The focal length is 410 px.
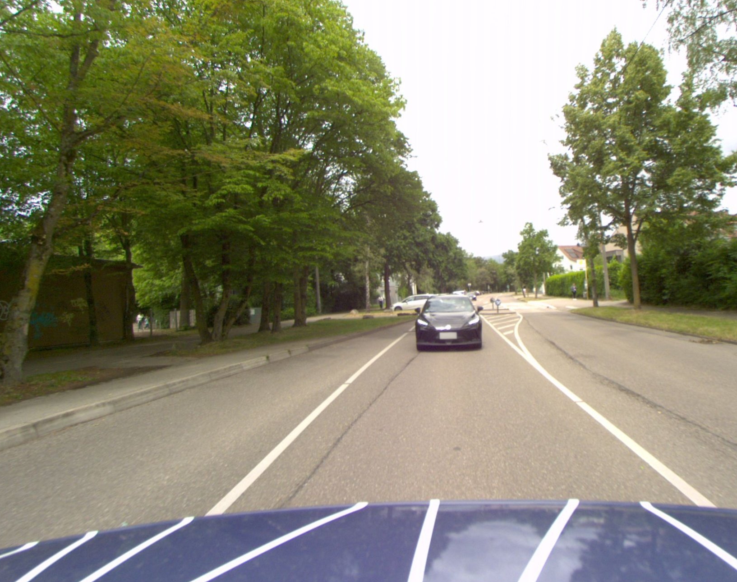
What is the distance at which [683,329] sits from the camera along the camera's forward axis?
38.8ft

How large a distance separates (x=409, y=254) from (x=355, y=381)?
30739mm

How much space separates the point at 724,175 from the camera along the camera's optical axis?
45.1ft

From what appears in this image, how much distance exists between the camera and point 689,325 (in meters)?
12.2

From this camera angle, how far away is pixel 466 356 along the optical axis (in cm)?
1009

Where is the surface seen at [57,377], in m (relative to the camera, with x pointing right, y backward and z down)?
(-6.79, -10.54, 1.94)

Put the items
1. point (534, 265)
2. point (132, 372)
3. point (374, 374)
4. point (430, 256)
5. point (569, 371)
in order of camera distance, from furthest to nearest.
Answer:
point (534, 265) → point (430, 256) → point (132, 372) → point (374, 374) → point (569, 371)

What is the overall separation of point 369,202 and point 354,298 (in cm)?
2739

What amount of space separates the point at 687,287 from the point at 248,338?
2149 cm

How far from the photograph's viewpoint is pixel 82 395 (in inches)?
339

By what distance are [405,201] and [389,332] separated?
5.97 m

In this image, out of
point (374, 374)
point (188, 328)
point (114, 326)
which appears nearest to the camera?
point (374, 374)

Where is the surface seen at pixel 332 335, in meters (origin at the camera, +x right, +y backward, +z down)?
(-1.29, -17.43, 1.85)

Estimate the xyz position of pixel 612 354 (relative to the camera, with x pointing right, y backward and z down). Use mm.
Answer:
(5960, -9100, 1546)

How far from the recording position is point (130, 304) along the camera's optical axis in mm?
22754

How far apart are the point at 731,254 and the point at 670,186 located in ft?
13.0

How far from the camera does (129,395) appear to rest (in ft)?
25.2

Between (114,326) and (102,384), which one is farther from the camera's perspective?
(114,326)

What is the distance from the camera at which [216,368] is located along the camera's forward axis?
10.1 m

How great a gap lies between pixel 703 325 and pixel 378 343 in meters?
10.8

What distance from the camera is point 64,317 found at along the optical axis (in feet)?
64.2

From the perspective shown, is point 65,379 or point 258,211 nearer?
point 65,379

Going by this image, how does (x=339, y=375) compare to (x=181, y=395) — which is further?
(x=339, y=375)
